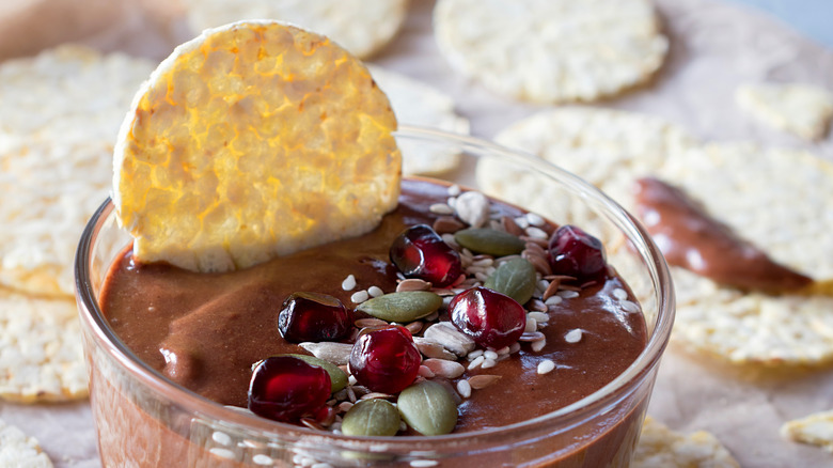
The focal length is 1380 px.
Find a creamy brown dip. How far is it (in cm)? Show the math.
Location: (254, 296)
Opposite edges: (100, 300), (643, 343)
Apparent span = sqrt((643 - 100)**2 + (343 - 300)**2) = 545 px
Real span ~ 8.1 cm
Depth = focal length * real span / apparent span = 1380 * 8.1 / 545 = 20.5 cm
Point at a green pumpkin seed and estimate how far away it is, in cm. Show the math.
Location: (402, 306)
Opposite edges: (356, 309), (441, 302)
Apparent span = sqrt((441 - 356)**2 + (309 - 302)**2) = 85 px
Real span ~ 1.3 cm
Depth = focal length * real span / apparent span = 1380 * 1.3 / 85 = 21.1 cm
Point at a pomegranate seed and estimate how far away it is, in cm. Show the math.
Location: (287, 388)
Opposite edges: (249, 391), (329, 385)
Apparent span = sqrt((329 - 249)**2 + (391 - 385)**2) = 80 px
Real span ~ 1.1 cm
Depth = focal length * real span / apparent span = 1380 * 1.1 / 80 = 19.0 cm
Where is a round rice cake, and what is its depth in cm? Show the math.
Location: (254, 149)
Opposite edges: (113, 191), (391, 110)
Apparent span = sqrt((391 - 113)**2 + (191 - 110)**2) = 290 px
Real span ~ 4.6 cm
Depth = focal length * real span / apparent span = 1380 * 4.6 / 290 = 21.9 cm
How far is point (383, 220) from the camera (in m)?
0.24
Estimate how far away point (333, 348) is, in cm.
19.6
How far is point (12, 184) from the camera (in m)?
0.29
